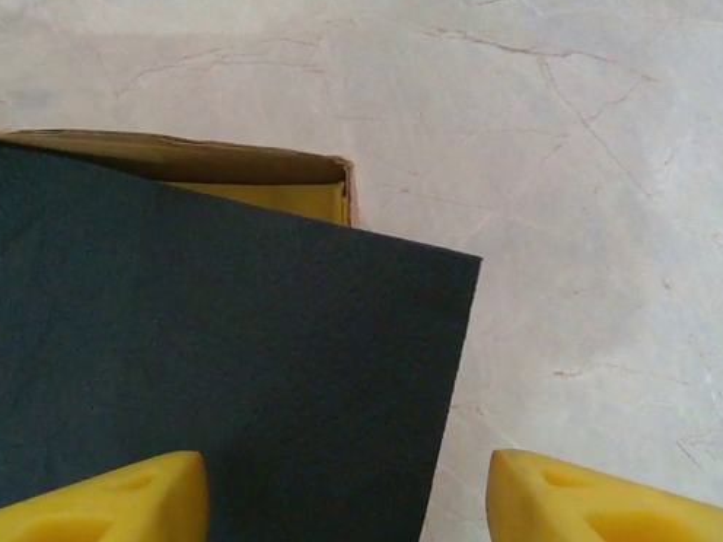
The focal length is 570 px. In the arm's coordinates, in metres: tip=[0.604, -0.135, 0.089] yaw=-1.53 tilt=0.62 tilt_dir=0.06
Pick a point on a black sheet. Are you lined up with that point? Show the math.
Black sheet: pixel (147, 337)
Going straight down, the gripper lands at: (346, 482)
Offset right in the picture ≈ -0.035 m
Offset up in the picture ≈ 0.023 m
Picture right, in the arm's axes = (cos(yaw), sin(yaw)) = (cos(-1.53), sin(-1.53)) = (0.041, -0.999)
Picture up, in the arm's axes = (-sin(yaw), cos(yaw)) = (0.999, 0.041)
Move = offset right * picture right + offset up * picture up = -0.035 * (0.041, -0.999) + 0.023 * (0.999, 0.041) = (0.022, 0.036) m
New position = tip + move = (0.604, -0.135) + (0.022, 0.036) = (0.626, -0.099) m
Length of the move = sqrt(0.022^2 + 0.036^2) = 0.042 m
Lined up (within 0.02 m)? 0.042 >= 0.02, so no
